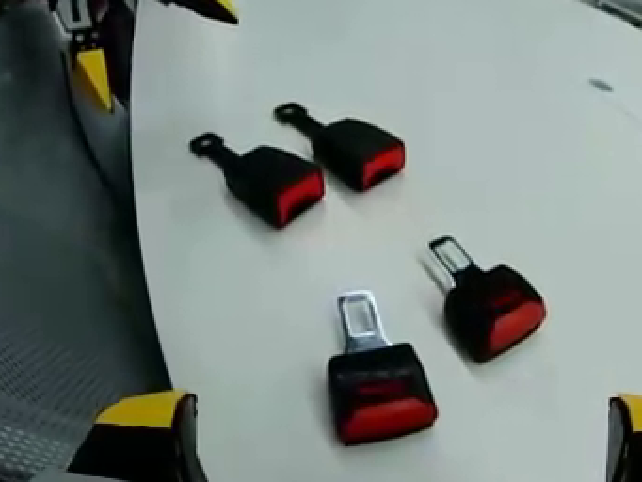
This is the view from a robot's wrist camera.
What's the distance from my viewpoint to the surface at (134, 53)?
It's roughly 0.585m from the lens.
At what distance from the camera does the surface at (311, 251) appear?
0.287m.
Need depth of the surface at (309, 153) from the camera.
The depth is 0.363m.
